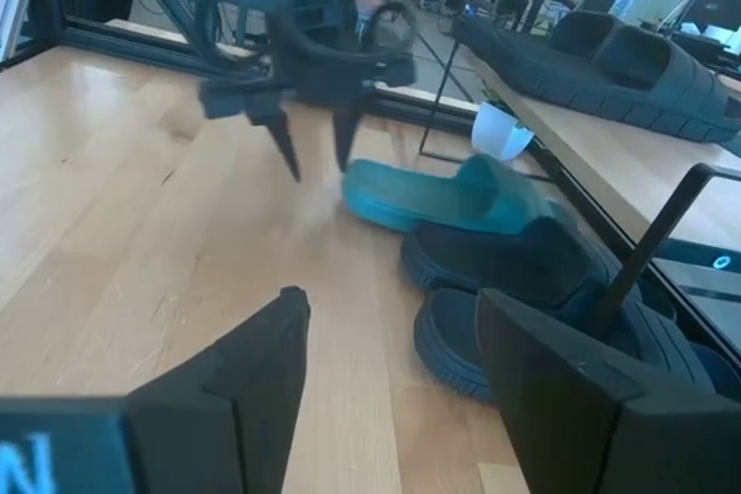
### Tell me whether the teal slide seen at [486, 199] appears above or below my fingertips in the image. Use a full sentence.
In the image, the teal slide seen at [486, 199] is above the fingertips.

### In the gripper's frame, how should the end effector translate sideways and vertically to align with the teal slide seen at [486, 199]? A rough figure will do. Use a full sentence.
Aligning the claw with the teal slide seen at [486, 199] in the end effector's frame takes 135 mm right and 62 mm down.

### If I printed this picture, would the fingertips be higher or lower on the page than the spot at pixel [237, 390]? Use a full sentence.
In the picture, the fingertips appear higher than the spot at pixel [237, 390].

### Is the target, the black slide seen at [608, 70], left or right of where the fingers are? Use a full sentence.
In the photo, the black slide seen at [608, 70] is found to the right of the gripper.

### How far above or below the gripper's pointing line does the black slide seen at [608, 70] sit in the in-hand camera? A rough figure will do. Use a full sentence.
In the tool frame, the black slide seen at [608, 70]'s up/down displacement from the approach line is 65 mm up.

